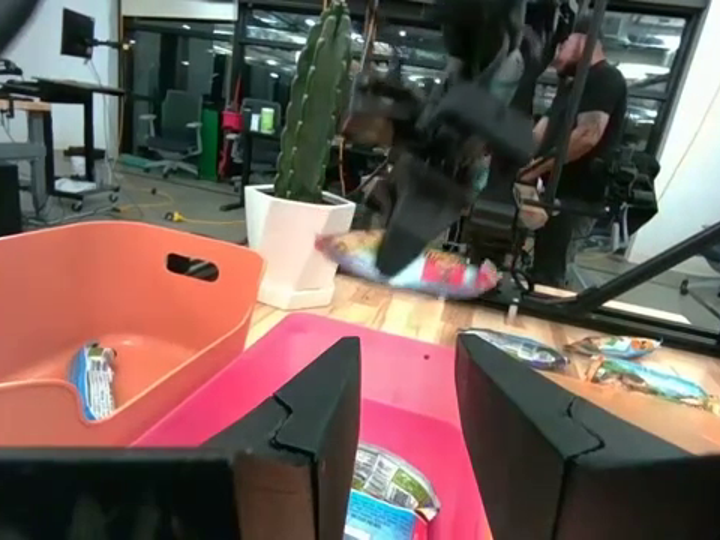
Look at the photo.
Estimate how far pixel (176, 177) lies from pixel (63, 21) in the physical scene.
1623 mm
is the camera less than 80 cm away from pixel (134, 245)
yep
